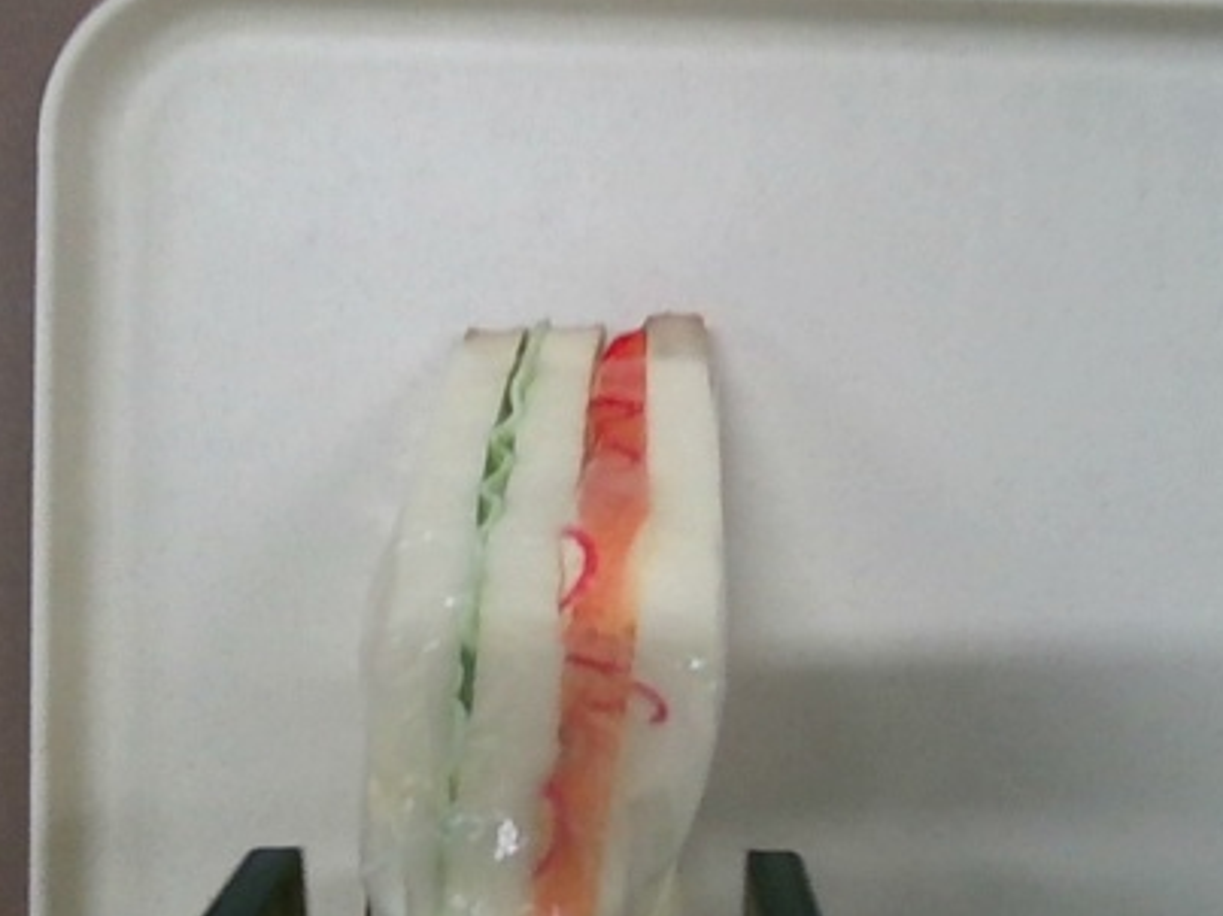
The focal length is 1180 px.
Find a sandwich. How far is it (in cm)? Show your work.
Location: (538, 781)
Edge pixels: (366, 767), (705, 783)
Span in pixels = √((705 - 366)² + (783 - 767)²) = 339 px
Actual span ≈ 4.6 cm
Distance from the camera = focal length × actual span / span in pixels = 1180 × 4.6 / 339 = 16.0 cm
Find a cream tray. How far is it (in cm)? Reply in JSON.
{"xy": [1160, 383], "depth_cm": 22.5}
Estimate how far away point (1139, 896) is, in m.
0.230
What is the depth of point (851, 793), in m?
0.229
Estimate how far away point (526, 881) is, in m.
0.143
